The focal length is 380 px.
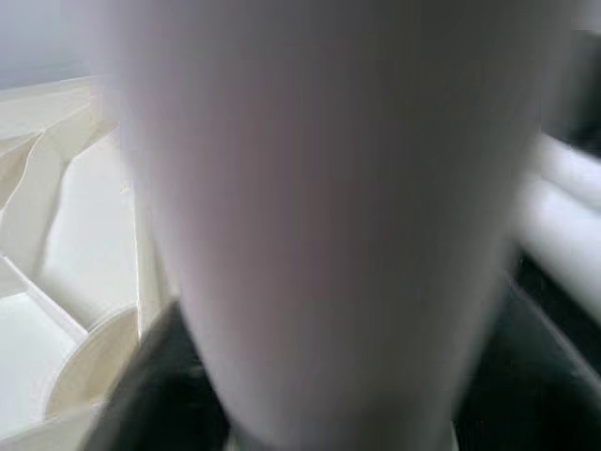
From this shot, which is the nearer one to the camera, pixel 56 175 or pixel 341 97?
pixel 341 97

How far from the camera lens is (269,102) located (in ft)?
0.152

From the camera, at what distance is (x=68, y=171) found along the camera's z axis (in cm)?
29.8

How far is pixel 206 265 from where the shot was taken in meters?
0.061

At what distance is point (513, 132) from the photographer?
5.0 centimetres

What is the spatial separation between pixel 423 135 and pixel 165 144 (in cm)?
3.5

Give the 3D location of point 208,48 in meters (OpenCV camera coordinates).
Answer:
(-0.011, -0.020, 0.046)

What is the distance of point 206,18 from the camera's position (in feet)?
0.145

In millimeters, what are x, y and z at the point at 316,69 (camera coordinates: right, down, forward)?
(2, -17, 45)

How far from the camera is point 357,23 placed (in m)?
0.042

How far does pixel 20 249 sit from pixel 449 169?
24.3cm

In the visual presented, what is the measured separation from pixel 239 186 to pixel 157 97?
16mm

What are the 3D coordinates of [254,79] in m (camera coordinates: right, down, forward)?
(-0.006, -0.017, 0.046)

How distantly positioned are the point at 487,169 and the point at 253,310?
0.129 ft

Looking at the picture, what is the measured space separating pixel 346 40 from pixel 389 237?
0.025m

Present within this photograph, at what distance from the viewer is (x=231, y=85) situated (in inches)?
1.83

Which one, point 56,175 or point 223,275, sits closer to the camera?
point 223,275

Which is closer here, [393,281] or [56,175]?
[393,281]

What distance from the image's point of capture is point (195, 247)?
60mm

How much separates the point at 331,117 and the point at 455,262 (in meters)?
0.028

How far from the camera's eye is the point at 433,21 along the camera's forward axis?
41mm
